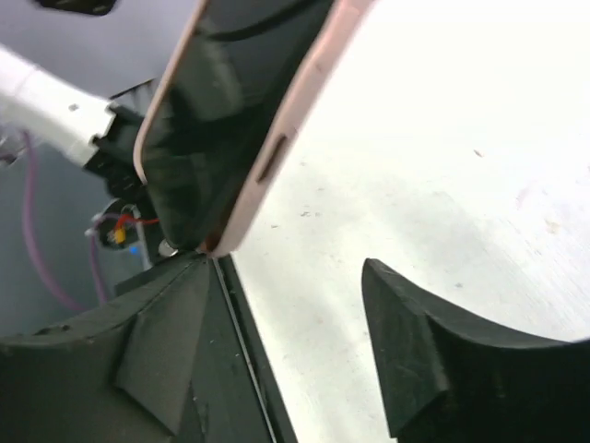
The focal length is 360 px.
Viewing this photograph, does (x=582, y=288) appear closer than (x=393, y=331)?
No

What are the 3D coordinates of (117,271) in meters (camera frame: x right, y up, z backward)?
(-0.237, -0.070, -0.488)

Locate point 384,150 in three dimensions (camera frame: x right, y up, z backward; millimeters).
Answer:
(126, 95, -498)

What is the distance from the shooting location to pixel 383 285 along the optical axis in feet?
0.38

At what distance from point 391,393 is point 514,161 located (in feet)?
1.45

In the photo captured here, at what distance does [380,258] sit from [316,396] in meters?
0.16

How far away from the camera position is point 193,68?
135mm

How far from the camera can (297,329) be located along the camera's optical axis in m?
0.40

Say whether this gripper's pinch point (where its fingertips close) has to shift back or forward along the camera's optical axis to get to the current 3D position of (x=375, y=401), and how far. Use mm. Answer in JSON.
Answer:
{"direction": "forward", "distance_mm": 201}

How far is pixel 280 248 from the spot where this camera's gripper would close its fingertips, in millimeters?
307

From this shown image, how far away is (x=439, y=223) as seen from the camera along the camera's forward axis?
0.43 meters

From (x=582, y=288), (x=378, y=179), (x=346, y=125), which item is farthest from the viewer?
(x=346, y=125)

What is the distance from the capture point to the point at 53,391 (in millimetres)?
54

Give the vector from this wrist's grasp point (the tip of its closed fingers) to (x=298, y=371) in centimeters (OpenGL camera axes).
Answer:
(0.8, -13.9, -22.9)

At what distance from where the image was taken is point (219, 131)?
0.12 m

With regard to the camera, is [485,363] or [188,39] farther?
[188,39]

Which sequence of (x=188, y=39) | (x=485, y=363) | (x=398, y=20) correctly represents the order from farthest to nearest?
1. (x=398, y=20)
2. (x=188, y=39)
3. (x=485, y=363)

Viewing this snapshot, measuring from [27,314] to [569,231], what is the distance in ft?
2.22

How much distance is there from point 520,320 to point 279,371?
25.0 cm

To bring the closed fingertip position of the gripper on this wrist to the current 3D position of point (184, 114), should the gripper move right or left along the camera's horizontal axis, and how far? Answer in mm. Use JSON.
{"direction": "left", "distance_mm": 37}

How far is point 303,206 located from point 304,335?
0.17 meters

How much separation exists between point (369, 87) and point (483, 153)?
20.2cm

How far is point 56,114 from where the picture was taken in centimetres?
36.5

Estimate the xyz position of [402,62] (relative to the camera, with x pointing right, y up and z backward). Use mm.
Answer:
(175, 253, -579)

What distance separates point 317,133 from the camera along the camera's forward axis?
538mm

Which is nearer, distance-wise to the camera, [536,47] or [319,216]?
[319,216]

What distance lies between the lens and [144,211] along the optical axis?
0.51 metres
